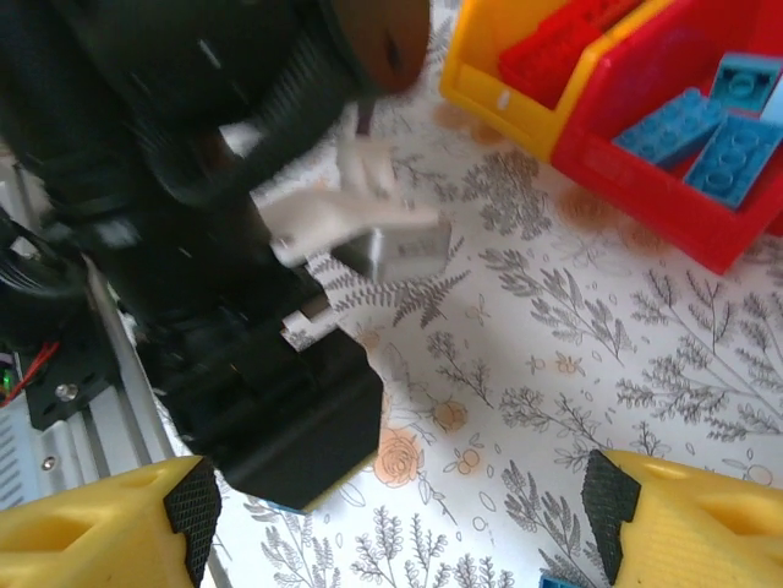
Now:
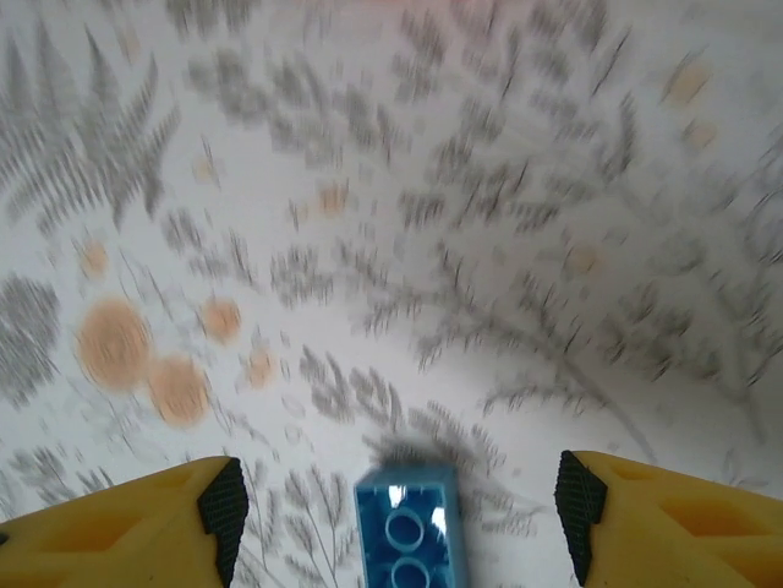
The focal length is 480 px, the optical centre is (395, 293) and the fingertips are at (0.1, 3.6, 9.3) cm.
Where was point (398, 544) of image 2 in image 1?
out of view
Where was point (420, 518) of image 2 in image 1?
out of view
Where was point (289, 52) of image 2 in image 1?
[560, 266]
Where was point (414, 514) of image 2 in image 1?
out of view
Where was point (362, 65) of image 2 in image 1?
[611, 291]
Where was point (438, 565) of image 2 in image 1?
out of view
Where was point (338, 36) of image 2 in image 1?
[597, 268]
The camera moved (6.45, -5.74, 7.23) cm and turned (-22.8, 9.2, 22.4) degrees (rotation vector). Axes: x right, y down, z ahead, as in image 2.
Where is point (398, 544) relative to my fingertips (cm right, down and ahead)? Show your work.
Match in image 1: out of view, so can't triangulate
Depth by eye ≈ 15.7 cm
Right of the camera = (x - centre x) * depth / focal length = (398 - 395) * 15.7 / 480 = 0.1 cm
Down from the camera = (y - centre y) * depth / focal length = (544 - 293) * 15.7 / 480 = 8.2 cm
From the fingertips = (right, down, depth) - fingertips = (0.1, 8.2, 15.7) - (0.1, 3.6, 9.3) = (0.0, 4.6, 6.4) cm
Between the fingers? no
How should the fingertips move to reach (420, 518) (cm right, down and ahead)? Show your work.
Match in image 1: out of view, so can't triangulate
Depth by eye ≈ 15.5 cm
Right of the camera = (x - centre x) * depth / focal length = (420 - 395) * 15.5 / 480 = 0.8 cm
Down from the camera = (y - centre y) * depth / focal length = (518 - 293) * 15.5 / 480 = 7.3 cm
From the fingertips = (right, down, depth) - fingertips = (0.8, 7.3, 15.5) - (0.1, 3.6, 9.3) = (0.7, 3.7, 6.2) cm
Between the fingers? no
